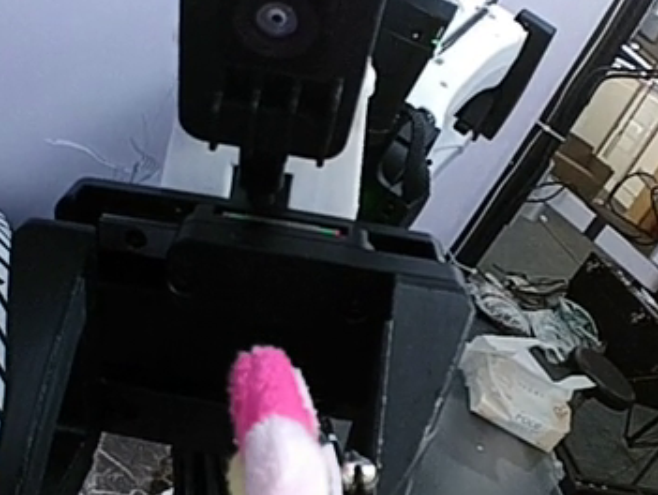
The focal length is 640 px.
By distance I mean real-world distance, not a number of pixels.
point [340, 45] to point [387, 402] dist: 6.8 centimeters
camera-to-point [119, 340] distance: 16.3 centimeters
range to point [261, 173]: 15.3 centimeters
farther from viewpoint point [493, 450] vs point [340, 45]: Point [493, 450]
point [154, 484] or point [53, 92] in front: Point [154, 484]
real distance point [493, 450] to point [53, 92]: 67.6 centimeters
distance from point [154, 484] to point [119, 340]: 36.8 centimeters
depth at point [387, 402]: 12.3 centimeters
